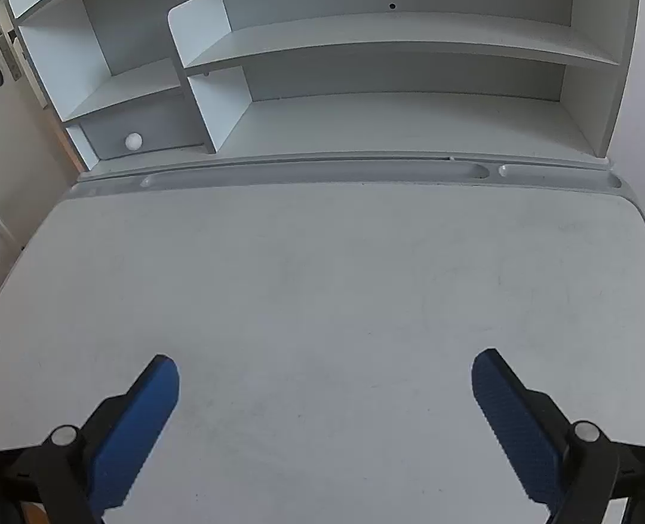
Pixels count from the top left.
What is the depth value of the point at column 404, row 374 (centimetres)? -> ~23 cm
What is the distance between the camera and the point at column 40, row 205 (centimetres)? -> ~75 cm
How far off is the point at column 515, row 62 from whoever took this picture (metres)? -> ~0.39 m
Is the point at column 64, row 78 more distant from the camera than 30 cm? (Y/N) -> Y
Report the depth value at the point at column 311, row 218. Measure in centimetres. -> ~33 cm
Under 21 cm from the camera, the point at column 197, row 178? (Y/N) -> N
